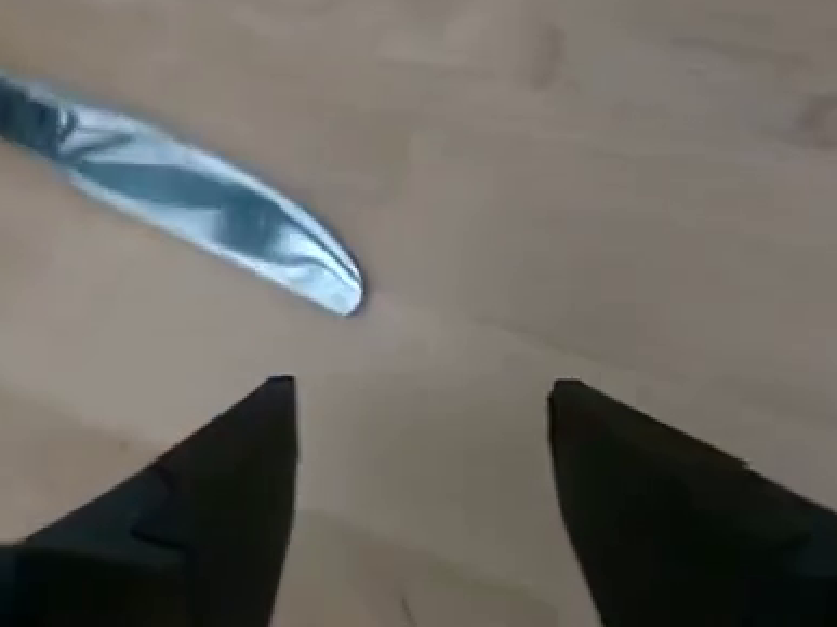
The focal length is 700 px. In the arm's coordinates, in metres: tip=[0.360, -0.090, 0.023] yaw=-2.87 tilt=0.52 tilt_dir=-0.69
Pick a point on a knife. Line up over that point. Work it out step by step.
Knife: pixel (174, 187)
Spot straight below the gripper: (460, 386)
Offset right in the picture: about -0.064 m
Offset up in the picture: about 0.042 m
Picture right, in the arm's axes = (cos(yaw), sin(yaw)) = (cos(-2.87), sin(-2.87)) = (-0.963, -0.268)
Picture up, in the arm's axes = (-sin(yaw), cos(yaw)) = (0.268, -0.963)
Move = offset right * picture right + offset up * picture up = -0.064 * (-0.963, -0.268) + 0.042 * (0.268, -0.963) = (0.073, -0.023) m
New position = tip + move = (0.360, -0.090) + (0.073, -0.023) = (0.433, -0.113) m
Distance to move = sqrt(0.073^2 + (-0.023)^2) = 0.077 m
Already lined up (within 0.02 m)? 0.077 >= 0.02, so no
